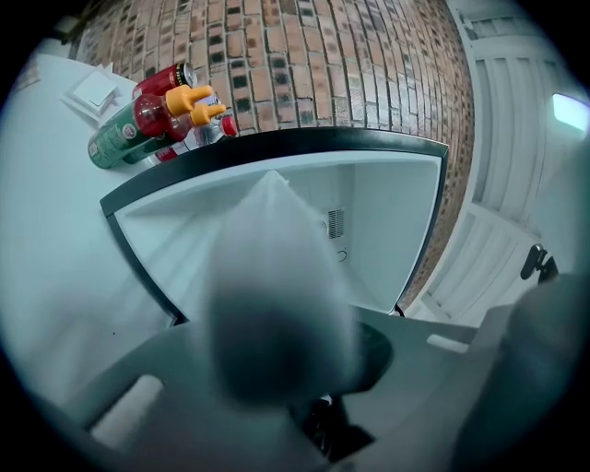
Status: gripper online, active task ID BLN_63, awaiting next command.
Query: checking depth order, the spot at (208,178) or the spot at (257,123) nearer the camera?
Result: the spot at (208,178)
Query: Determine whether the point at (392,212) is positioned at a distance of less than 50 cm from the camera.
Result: yes
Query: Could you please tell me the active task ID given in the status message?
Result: The active task ID is BLN_63.
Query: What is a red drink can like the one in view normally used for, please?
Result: Holding a drink.
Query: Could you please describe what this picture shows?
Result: A fisheye view shows an open white container with a dark rim beside a brick-patterned surface, with bottles and a red can on a white surface nearby and a blurry pale object in front.
